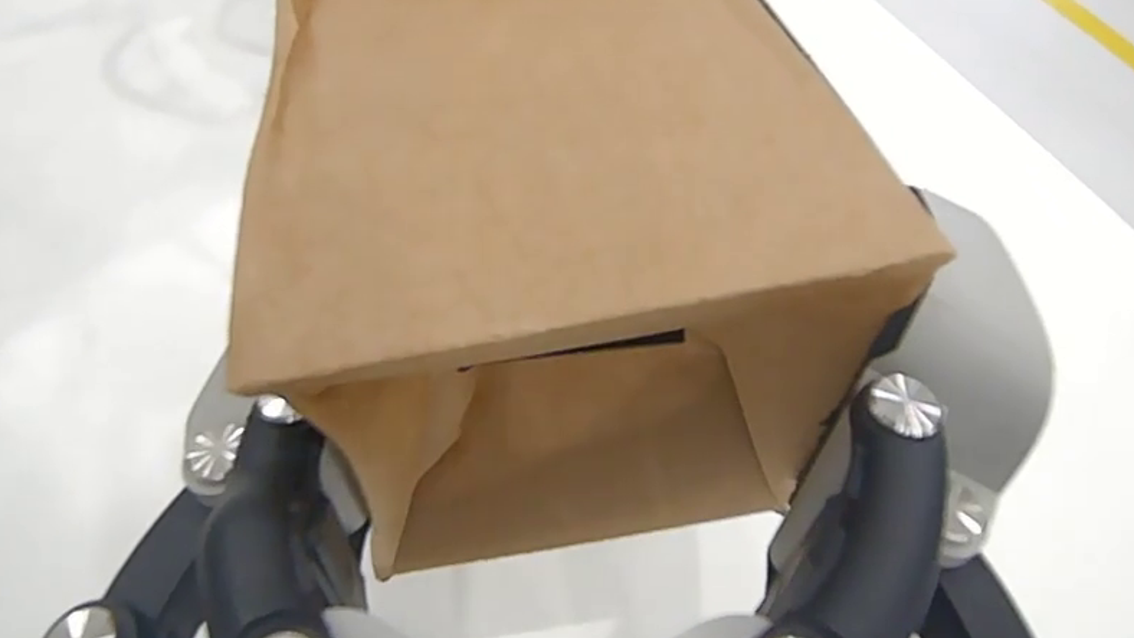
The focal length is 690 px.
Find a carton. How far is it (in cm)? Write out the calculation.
Location: (549, 162)
Edges: (237, 249), (940, 224)
Apparent span = sqrt((940 - 237)^2 + (249 - 224)^2) = 703 px
Real span ≈ 9.6 cm
Depth = focal length * real span / apparent span = 690 * 9.6 / 703 = 9.4 cm
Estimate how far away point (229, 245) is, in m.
0.25
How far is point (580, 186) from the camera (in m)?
0.10
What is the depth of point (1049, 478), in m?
0.23
